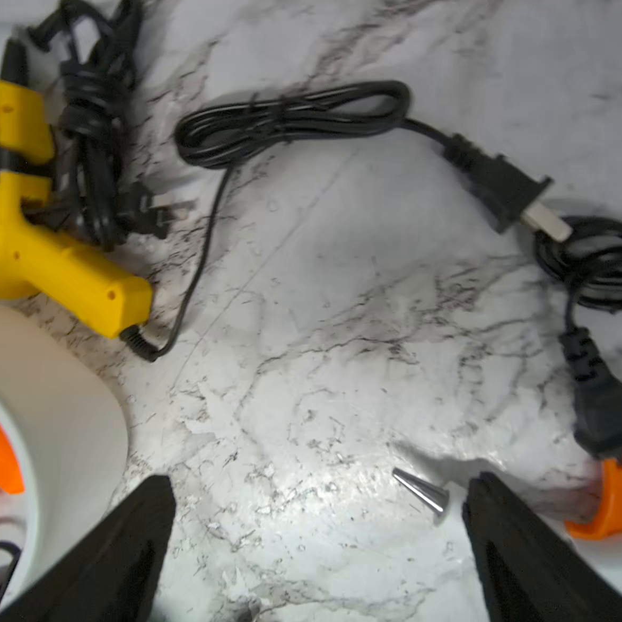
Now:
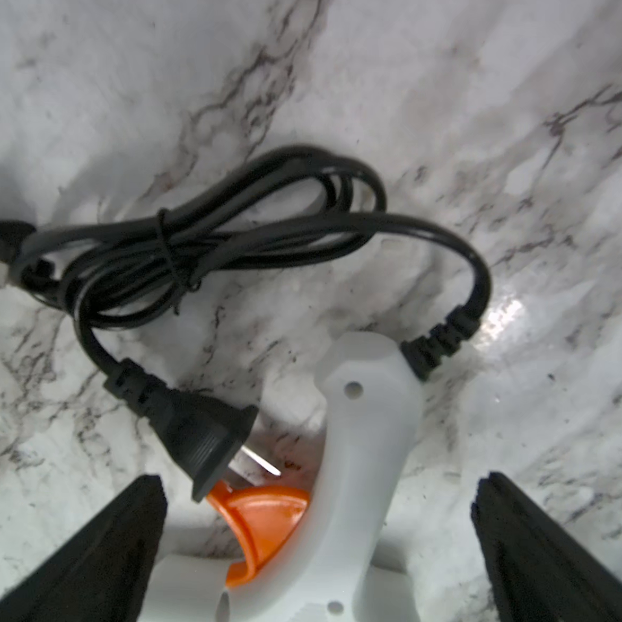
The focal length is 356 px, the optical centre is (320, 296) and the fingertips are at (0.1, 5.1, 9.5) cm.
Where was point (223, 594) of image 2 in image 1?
[568, 539]
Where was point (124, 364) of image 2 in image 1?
[584, 333]
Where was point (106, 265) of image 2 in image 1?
out of view
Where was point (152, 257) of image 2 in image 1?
out of view
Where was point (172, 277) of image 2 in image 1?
out of view
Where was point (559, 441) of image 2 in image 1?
out of view
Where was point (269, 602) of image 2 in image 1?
out of view
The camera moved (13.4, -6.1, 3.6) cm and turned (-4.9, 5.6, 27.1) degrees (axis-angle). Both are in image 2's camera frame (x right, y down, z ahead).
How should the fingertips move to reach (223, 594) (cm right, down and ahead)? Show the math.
Match in image 1: (568, 539)
Lens distortion: small
With the camera's turn undone = (568, 539) rotated by (4.9, -5.6, -27.1) degrees = (579, 368)
Parallax in x = 579 - 223 = 356 px
Pixels from centre = 579 - 320 = 259 px
Depth = (focal length * move right - pixels from centre * move ahead) / parallax = (356 * 13.4 - 259 * 3.6) / 356 = (4770.4 - 932.4) / 356 = 3838 / 356 = 10.8 cm
Right of the camera ≈ -2.9 cm
Down from the camera ≈ 8.4 cm
Offset = (right, down, depth) - fingertips = (-2.9, 8.4, 10.8) - (0.1, 5.1, 9.5) = (-3.0, 3.3, 1.3) cm
Between the fingers? no
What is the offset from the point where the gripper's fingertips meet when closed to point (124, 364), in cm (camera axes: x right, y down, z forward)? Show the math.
Match in image 1: (584, 333)
Lens distortion: small
With the camera's turn undone = (584, 333) rotated by (4.9, -5.6, -27.1) degrees = (519, 193)
Parallax in x = 519 - 124 = 395 px
Pixels from centre = 519 - 320 = 199 px
Depth = (focal length * move right - pixels from centre * move ahead) / parallax = (356 * 13.4 - 199 * 3.6) / 395 = (4770.4 - 716.4) / 395 = 4054 / 395 = 10.3 cm
Right of the camera ≈ -5.6 cm
Down from the camera ≈ 1.8 cm
Offset = (right, down, depth) - fingertips = (-5.6, 1.8, 10.3) - (0.1, 5.1, 9.5) = (-5.7, -3.3, 0.8) cm
Between the fingers? no
